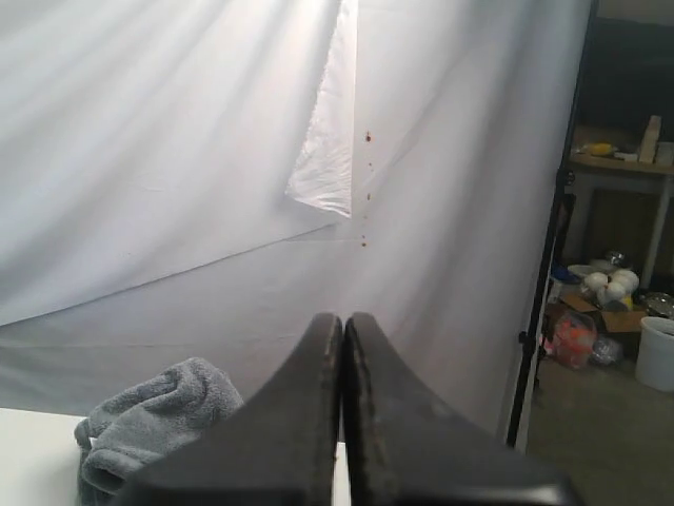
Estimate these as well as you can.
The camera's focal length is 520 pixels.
<question>please estimate depth for point 401,144
a. 0.6 metres b. 1.2 metres</question>
<answer>b</answer>
<question>Camera distance of point 65,86?
a. 1.1 metres b. 1.6 metres</question>
<answer>a</answer>
<question>the depth at point 607,415?
a. 4.4 metres b. 2.4 metres c. 1.3 metres</question>
<answer>b</answer>
<question>How far into the scene is point 339,487, counting from the camera?
a. 0.6 metres b. 1.0 metres c. 0.4 metres d. 0.3 metres</question>
<answer>a</answer>
<question>Which one is deeper in the image, point 491,171 or point 642,222?
a. point 642,222 b. point 491,171</question>
<answer>a</answer>
<question>How much distance separates the camera from point 93,365?
a. 0.7 metres b. 1.3 metres c. 0.4 metres d. 0.2 metres</question>
<answer>b</answer>
